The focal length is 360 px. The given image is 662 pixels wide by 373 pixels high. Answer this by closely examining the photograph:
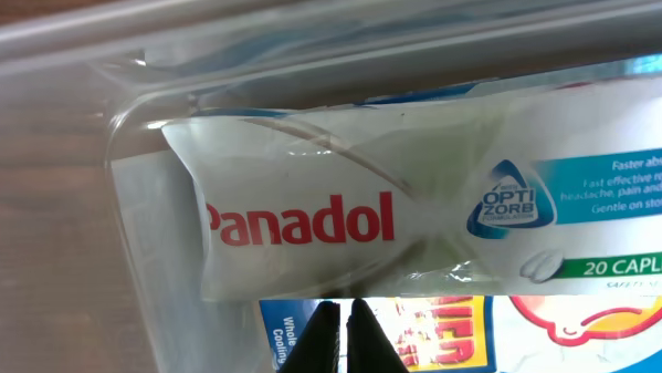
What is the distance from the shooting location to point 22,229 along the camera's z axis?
164 mm

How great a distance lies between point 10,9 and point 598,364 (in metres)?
0.251

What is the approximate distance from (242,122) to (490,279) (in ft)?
0.219

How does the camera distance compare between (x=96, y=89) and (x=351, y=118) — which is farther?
(x=96, y=89)

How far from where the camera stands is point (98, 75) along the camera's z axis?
143 mm

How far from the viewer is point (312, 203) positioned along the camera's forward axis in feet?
0.269

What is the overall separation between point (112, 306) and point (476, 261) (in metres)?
0.166

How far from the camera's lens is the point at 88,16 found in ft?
0.455

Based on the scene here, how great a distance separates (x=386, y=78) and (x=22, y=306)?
201 mm

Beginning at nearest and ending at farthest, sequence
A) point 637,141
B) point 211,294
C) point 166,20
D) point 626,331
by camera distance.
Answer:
point 637,141 < point 211,294 < point 626,331 < point 166,20

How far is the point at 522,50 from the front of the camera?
104 millimetres

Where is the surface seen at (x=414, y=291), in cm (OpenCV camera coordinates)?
(2.0, 2.5, 8.5)

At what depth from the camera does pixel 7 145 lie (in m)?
0.155

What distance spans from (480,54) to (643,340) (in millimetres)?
104

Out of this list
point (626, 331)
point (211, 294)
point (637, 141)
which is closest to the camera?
point (637, 141)

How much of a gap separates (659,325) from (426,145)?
104 millimetres

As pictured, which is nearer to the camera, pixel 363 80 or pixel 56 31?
pixel 363 80

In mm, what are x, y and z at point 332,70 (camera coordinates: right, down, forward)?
(0, -38, 117)

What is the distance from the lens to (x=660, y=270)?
7.5 centimetres

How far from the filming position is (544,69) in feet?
0.337

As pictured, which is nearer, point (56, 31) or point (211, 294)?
point (211, 294)

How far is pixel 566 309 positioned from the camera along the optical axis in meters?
0.113

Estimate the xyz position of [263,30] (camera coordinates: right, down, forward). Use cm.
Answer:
(-2.5, -5.7, 13.1)
